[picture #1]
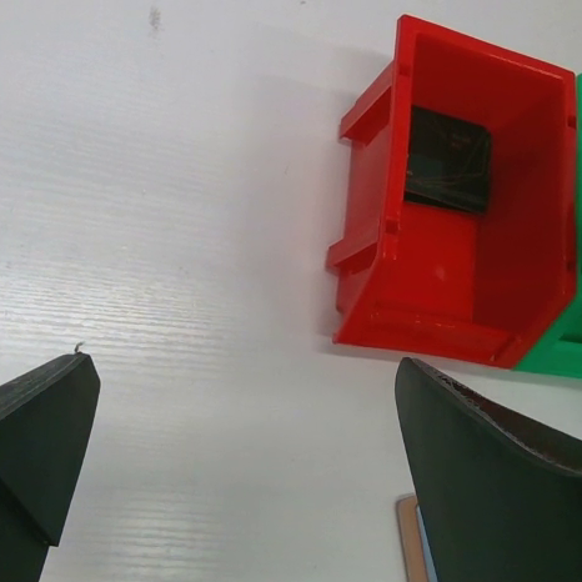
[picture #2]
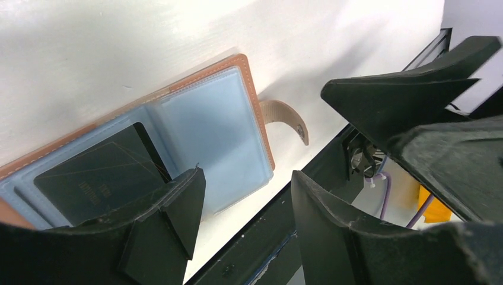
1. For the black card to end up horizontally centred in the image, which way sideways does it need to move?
Right
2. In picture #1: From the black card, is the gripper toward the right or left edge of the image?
Left
